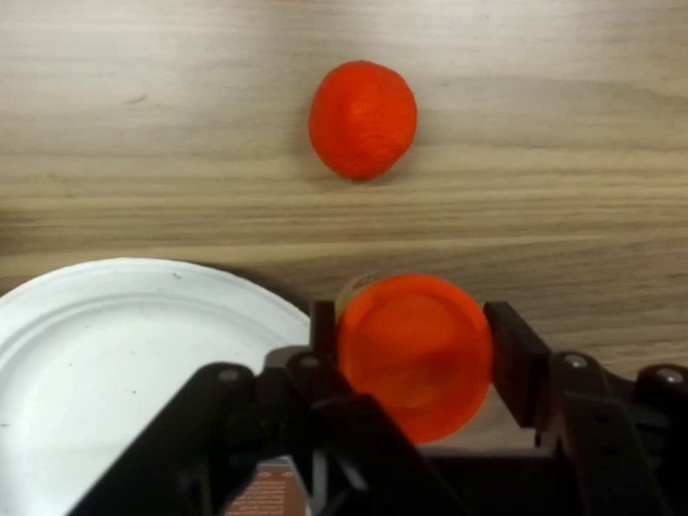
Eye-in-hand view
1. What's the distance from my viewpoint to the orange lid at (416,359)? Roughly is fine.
164 mm
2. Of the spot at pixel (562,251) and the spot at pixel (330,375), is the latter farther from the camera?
No
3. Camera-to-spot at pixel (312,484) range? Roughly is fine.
110 mm
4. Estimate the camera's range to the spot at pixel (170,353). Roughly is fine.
249 mm
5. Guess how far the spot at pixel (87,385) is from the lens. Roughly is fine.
251 mm
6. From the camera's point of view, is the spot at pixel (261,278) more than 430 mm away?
No
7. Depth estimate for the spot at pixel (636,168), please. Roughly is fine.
246 mm
